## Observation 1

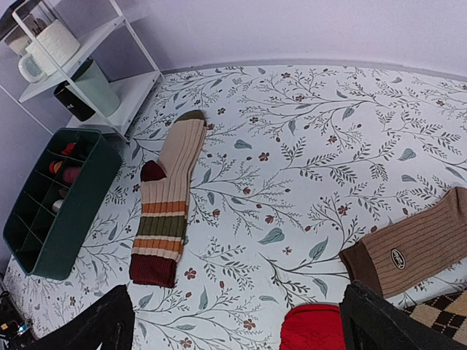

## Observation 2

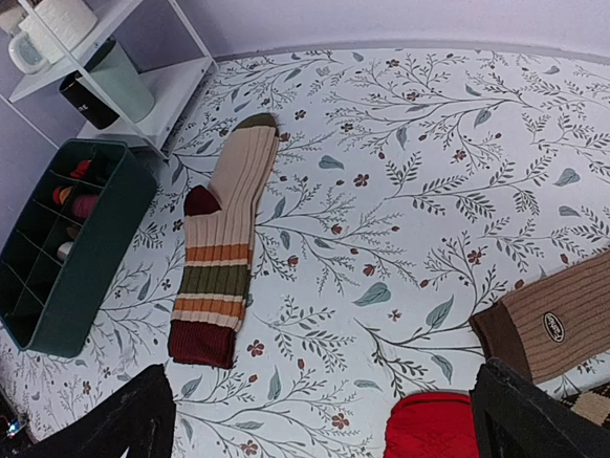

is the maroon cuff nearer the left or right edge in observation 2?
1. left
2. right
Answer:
1
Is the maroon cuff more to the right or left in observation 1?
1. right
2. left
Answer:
2
